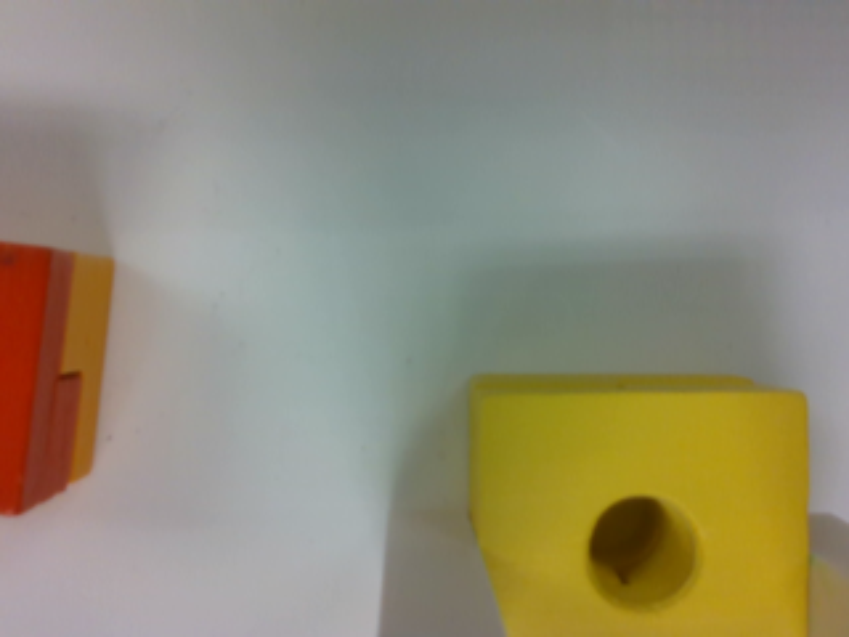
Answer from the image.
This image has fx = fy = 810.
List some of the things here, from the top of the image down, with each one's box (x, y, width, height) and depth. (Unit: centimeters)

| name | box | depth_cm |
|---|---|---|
| red and yellow block | [0, 242, 114, 273] | 12.3 |
| yellow block with hole | [61, 255, 53, 225] | 13.7 |
| yellow block with hole | [470, 377, 339, 260] | 11.9 |

